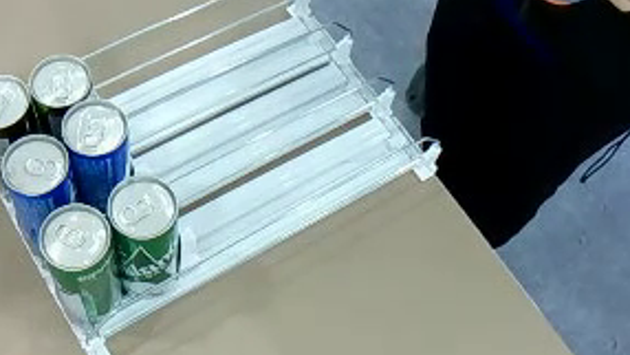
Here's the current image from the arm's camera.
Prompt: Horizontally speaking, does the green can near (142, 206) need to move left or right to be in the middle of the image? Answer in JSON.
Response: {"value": "right"}

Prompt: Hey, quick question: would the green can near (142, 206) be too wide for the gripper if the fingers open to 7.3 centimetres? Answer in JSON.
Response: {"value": false}

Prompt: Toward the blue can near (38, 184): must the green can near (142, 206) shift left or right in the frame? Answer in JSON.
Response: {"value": "left"}

